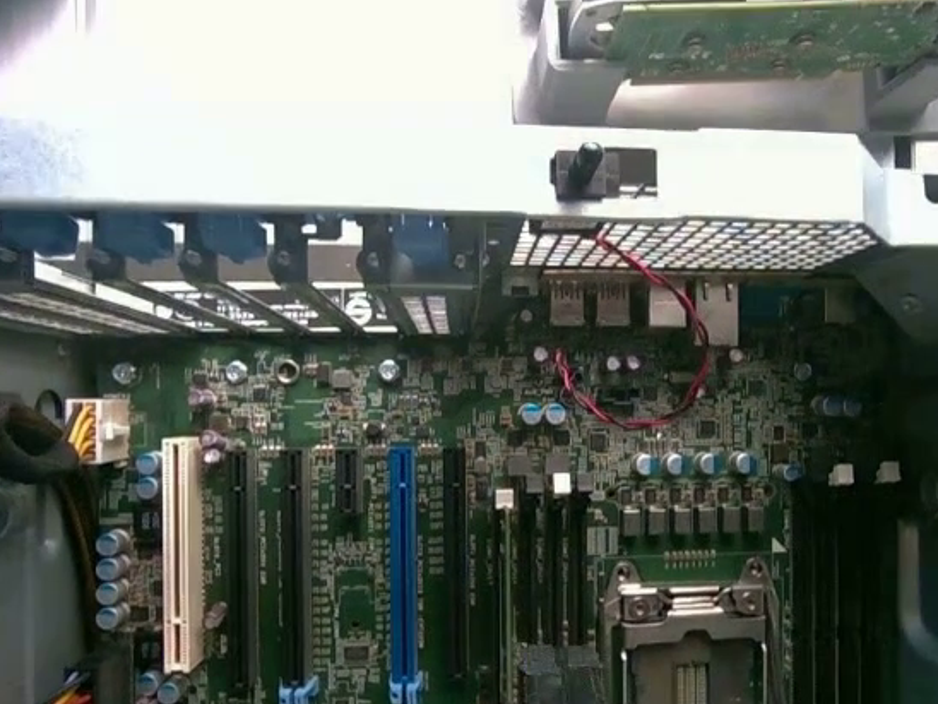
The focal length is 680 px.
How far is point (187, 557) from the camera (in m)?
0.250
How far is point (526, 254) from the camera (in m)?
0.222
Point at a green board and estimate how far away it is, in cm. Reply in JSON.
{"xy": [807, 38], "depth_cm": 24.6}
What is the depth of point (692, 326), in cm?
25.6
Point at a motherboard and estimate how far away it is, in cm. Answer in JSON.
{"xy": [358, 530], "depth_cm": 27.0}
